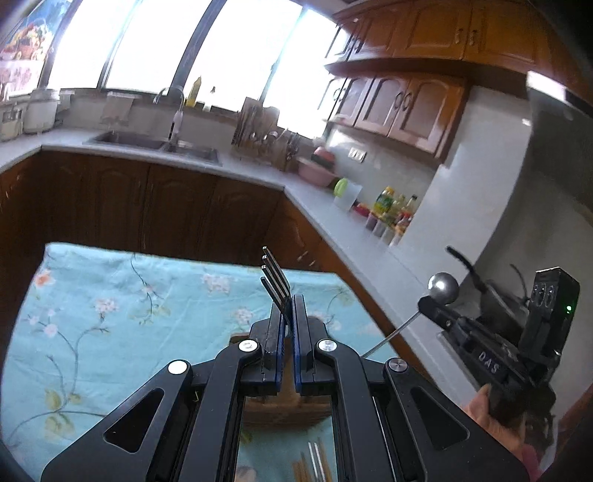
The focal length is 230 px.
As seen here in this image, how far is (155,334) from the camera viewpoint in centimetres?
30.3

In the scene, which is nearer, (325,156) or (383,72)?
(383,72)

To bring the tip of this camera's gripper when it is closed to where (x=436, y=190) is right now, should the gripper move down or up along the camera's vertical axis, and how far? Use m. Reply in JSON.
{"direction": "up", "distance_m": 0.249}

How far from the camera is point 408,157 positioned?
110.7cm

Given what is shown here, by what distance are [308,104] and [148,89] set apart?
4.211 ft

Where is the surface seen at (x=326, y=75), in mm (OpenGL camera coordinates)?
(333, 1347, -1459)

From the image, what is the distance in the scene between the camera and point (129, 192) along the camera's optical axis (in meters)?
0.924

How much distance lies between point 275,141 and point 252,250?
0.731 m

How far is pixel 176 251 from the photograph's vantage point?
47.20 inches

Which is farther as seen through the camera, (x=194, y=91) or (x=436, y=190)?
(x=194, y=91)

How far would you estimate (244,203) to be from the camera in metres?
1.195

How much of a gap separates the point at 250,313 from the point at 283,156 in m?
1.296

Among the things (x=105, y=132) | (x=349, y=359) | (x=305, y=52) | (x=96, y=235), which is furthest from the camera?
(x=305, y=52)

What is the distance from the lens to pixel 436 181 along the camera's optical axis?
75.6 cm

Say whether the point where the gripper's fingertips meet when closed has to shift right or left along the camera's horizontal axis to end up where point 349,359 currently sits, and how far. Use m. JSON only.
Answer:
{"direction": "right", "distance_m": 0.023}

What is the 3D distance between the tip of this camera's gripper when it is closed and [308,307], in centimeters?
40.0

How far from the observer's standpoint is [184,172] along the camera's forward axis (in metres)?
0.989

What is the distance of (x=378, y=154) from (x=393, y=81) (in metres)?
0.530

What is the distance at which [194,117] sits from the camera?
4.269 ft

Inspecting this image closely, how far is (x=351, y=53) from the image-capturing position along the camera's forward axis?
1014mm

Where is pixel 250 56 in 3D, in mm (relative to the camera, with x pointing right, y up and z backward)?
(-264, 1427, -1301)

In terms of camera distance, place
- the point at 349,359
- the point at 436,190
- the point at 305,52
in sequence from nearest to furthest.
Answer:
1. the point at 349,359
2. the point at 436,190
3. the point at 305,52

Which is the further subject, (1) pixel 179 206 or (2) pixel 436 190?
(1) pixel 179 206

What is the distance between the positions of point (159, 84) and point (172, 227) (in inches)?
44.51

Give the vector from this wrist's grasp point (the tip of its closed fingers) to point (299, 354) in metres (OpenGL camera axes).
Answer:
(0.006, -0.006, 0.053)

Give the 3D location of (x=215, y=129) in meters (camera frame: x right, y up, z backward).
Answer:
(-0.486, 0.795, -1.401)

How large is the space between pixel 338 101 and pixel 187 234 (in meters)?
1.280
